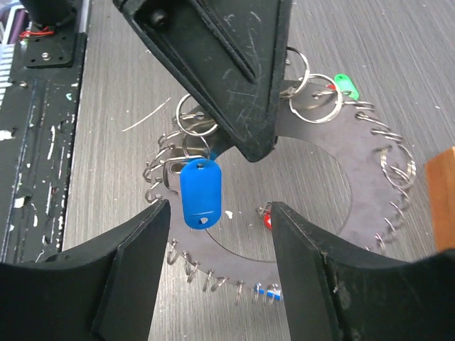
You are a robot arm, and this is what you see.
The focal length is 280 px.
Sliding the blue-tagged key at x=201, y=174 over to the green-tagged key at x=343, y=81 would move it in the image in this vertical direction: up.
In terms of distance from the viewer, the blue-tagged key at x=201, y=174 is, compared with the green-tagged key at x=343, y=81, closer.
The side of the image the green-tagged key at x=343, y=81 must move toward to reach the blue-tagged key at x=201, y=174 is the left.
